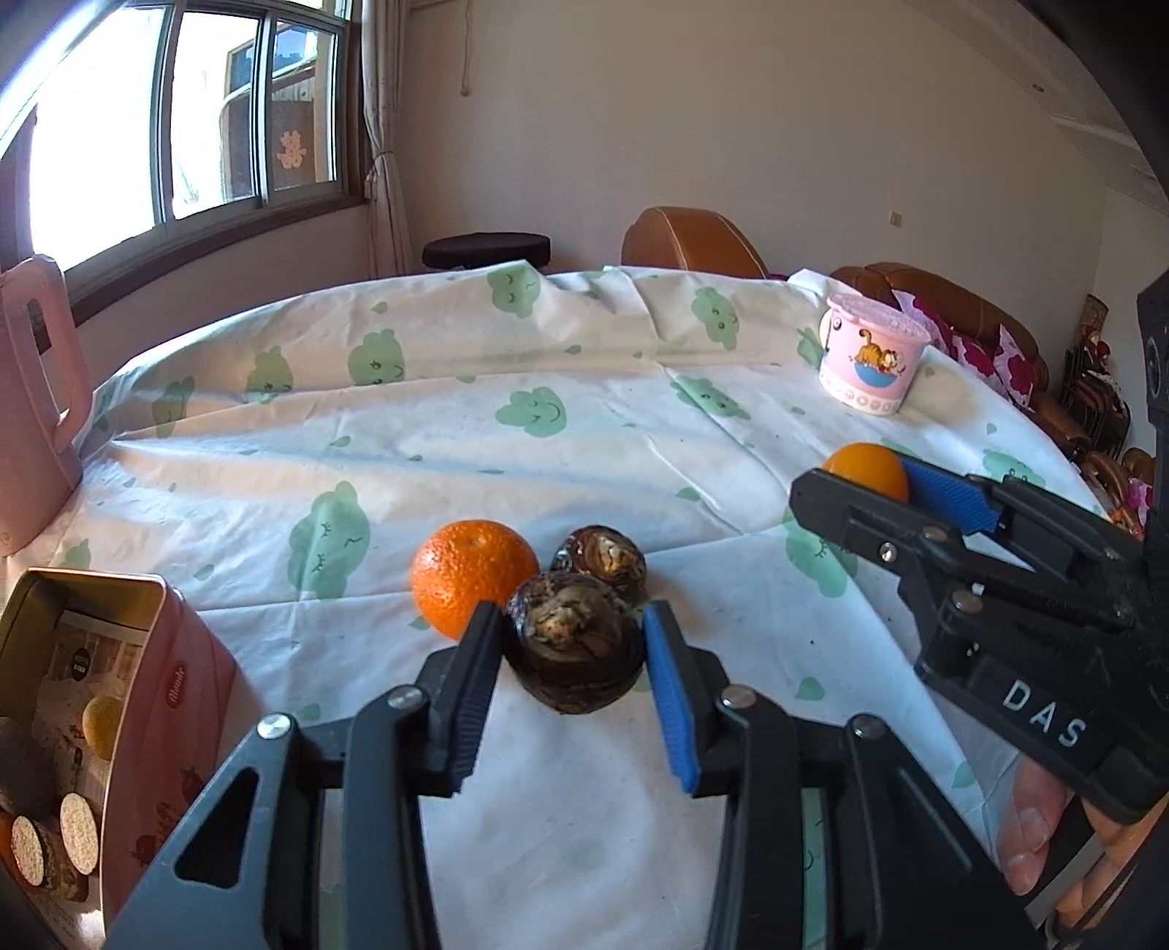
Which of the orange seen at (468, 562) and the dark brown fruit seen at (574, 644) is at the front, depth-wise? Use a full sentence.
Answer:
Comparing how far the orange seen at (468, 562) and the dark brown fruit seen at (574, 644) are from the camera, the nearer is the dark brown fruit.
I need the width of the dark brown fruit seen at (574, 644). No need to be exact. Use a full sentence.
Answer:
For the dark brown fruit seen at (574, 644), the width is 3 cm.
